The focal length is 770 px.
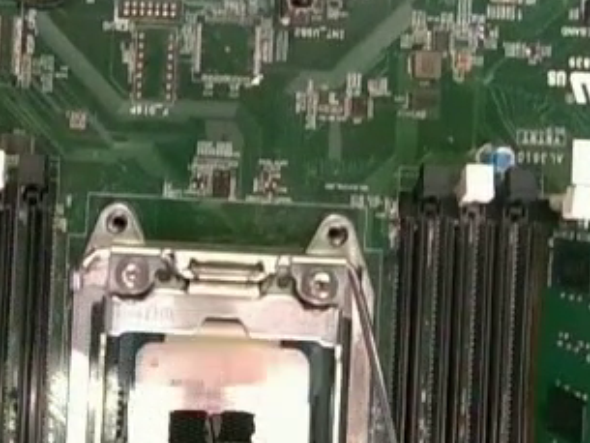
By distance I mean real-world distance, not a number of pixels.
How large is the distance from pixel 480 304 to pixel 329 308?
38 mm

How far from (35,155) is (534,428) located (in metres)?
0.138

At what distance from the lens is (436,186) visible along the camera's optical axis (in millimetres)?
187

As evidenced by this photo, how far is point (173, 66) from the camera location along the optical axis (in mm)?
192

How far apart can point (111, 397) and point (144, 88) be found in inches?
3.08

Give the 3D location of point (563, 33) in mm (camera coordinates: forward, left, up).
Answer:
(207, -69, 49)

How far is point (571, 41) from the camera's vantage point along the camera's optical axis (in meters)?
0.207

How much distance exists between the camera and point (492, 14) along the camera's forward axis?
8.02 inches

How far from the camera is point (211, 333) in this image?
19.0 cm

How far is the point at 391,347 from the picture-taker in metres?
0.203

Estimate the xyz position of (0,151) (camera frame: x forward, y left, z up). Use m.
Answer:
(0.170, 0.068, 0.016)

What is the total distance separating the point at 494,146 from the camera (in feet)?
0.674

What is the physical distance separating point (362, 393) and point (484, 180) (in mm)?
61

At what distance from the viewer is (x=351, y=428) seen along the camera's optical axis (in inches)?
7.98

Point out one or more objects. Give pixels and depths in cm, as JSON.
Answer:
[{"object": "cpu cover", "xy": [225, 279], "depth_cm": 19.1}, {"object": "motherboard", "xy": [233, 41], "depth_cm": 19.4}]
